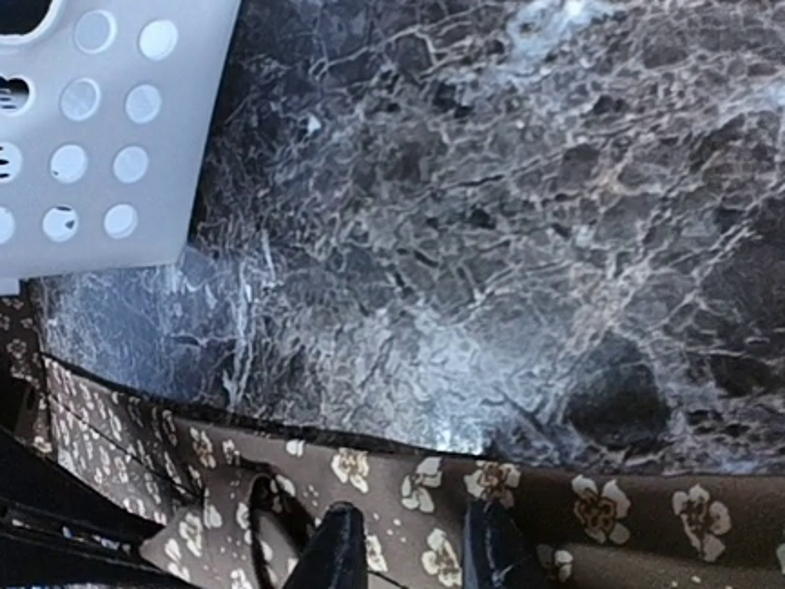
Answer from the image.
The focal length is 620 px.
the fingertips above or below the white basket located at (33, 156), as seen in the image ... below
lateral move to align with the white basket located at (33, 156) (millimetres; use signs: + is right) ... -80
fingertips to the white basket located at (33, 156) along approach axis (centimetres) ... 4.6
